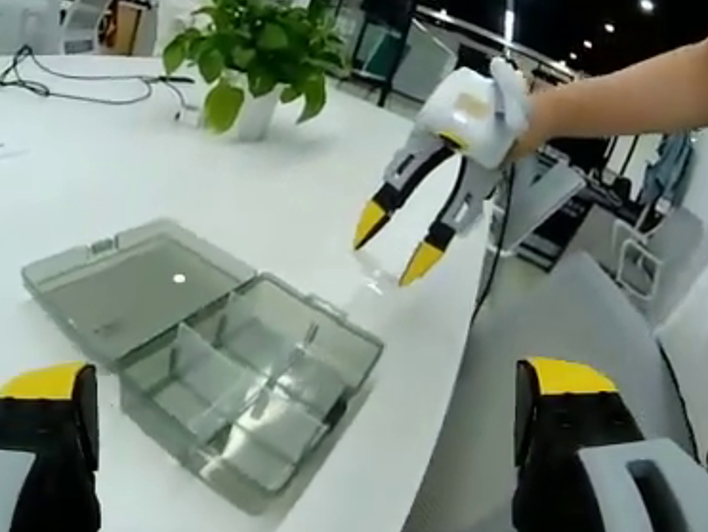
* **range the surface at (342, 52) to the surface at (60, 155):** 531 millimeters
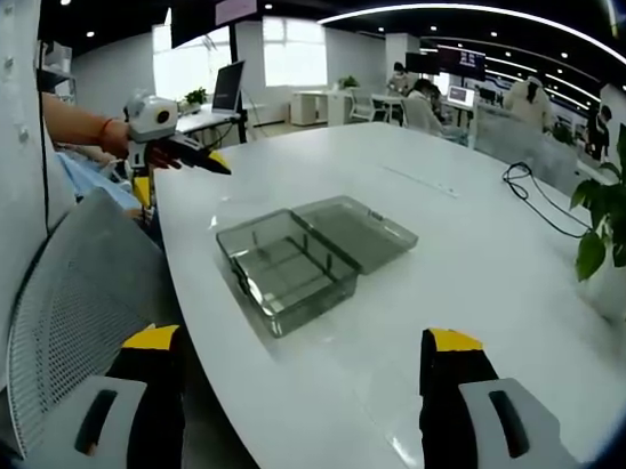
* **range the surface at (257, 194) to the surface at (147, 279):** 296 millimeters
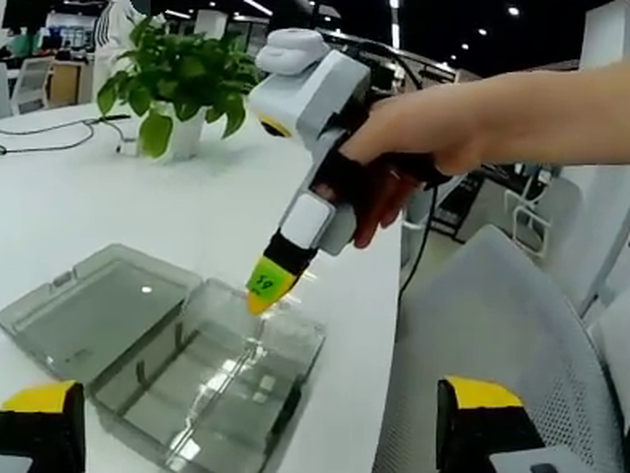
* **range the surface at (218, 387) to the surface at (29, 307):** 176 millimeters
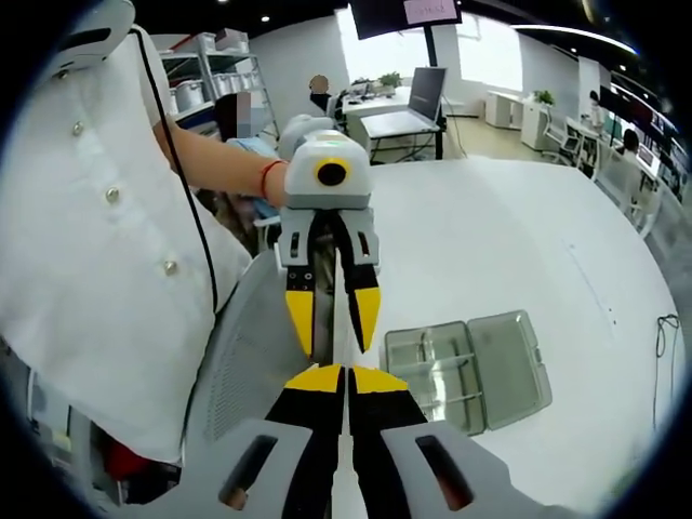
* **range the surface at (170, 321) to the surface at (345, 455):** 265 millimeters
